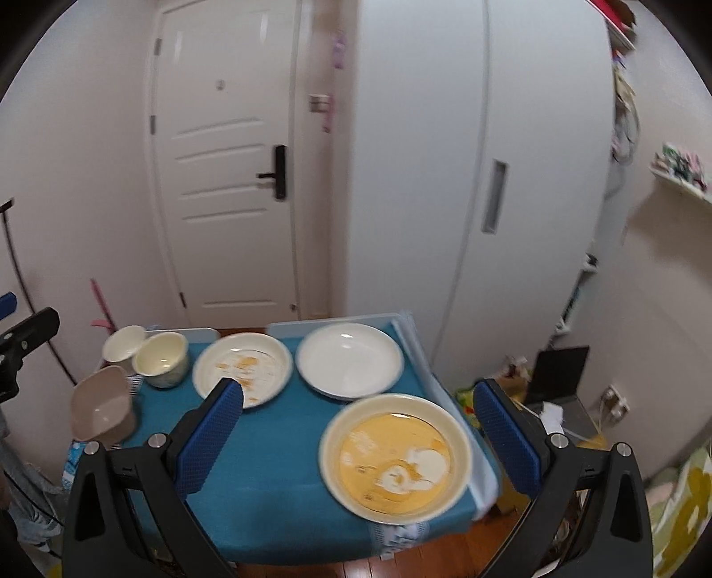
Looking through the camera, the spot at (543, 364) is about 70.6 cm away.
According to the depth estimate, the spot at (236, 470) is 29.3 cm from the camera.
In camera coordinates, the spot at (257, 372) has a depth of 44.7 cm.
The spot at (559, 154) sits 48.1 cm from the camera.
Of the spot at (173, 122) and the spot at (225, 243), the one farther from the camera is the spot at (225, 243).
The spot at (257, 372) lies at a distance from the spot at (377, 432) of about 22.9 cm.
